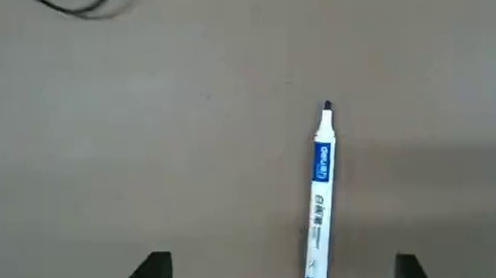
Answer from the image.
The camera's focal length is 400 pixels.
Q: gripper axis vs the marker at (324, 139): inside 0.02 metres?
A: no
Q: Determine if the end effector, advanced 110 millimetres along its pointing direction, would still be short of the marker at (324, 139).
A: yes
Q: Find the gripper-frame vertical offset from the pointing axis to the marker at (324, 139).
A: 0.029 metres up
